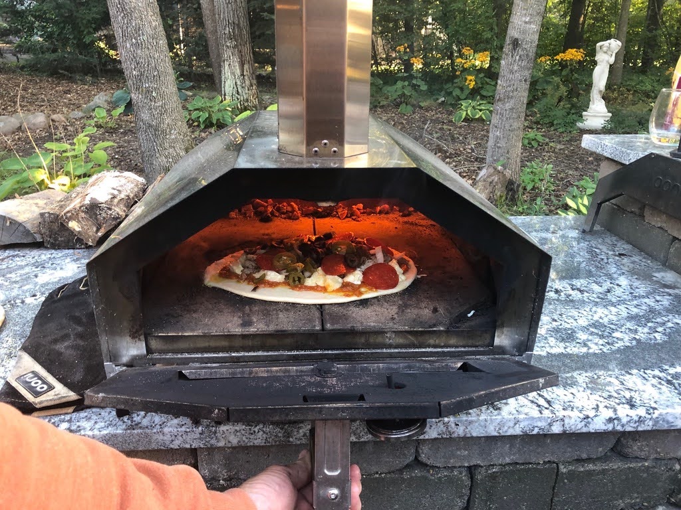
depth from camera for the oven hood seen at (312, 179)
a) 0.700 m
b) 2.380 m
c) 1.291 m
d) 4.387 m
a
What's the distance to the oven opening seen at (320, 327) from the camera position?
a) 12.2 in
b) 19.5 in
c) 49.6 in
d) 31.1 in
d
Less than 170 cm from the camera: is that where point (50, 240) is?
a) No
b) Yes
b
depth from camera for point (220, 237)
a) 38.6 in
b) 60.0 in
a
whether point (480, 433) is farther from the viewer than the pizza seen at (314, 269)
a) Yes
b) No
b
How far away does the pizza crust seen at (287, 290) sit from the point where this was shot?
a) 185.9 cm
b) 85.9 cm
b
